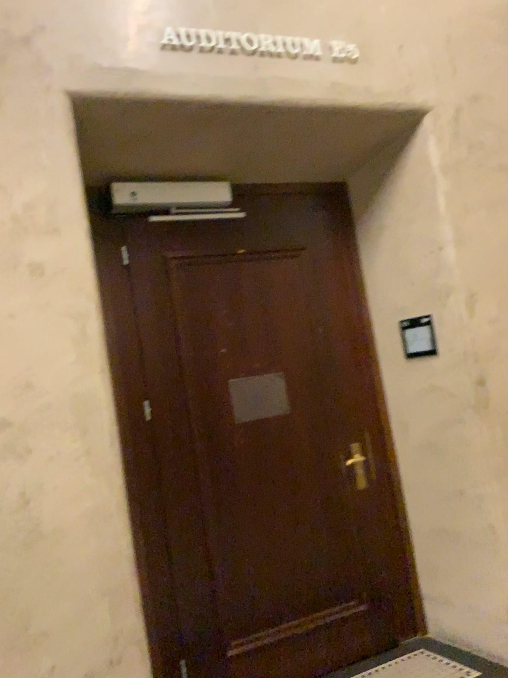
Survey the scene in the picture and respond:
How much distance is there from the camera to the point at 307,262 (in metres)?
3.09

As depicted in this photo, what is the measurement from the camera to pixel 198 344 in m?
2.81

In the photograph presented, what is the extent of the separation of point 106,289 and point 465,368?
177cm

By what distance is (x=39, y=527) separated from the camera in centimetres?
192

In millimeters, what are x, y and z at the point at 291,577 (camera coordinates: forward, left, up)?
(2848, -181, -1203)

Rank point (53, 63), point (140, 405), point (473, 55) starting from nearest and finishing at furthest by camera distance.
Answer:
point (53, 63) → point (140, 405) → point (473, 55)

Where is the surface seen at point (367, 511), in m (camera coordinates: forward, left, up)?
(3.06, -0.61, -0.94)

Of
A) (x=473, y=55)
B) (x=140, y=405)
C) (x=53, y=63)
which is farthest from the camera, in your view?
(x=473, y=55)

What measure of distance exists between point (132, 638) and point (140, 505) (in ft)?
2.33

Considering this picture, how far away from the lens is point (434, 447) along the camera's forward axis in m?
2.92

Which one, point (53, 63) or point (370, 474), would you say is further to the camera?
point (370, 474)

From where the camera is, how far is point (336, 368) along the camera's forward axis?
10.1 ft

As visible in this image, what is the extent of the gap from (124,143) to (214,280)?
2.57 feet

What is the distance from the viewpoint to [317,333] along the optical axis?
305 centimetres

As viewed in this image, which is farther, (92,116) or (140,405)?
(140,405)

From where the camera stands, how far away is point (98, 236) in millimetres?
2723

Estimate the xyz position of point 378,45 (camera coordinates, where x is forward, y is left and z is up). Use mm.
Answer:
(2693, -585, 1383)

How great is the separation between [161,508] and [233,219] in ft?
4.84

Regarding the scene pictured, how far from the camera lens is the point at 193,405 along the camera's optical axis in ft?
9.06

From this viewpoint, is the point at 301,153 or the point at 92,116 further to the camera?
the point at 301,153

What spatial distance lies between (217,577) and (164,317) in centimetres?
127

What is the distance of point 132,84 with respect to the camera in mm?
2213

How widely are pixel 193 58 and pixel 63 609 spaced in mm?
2133
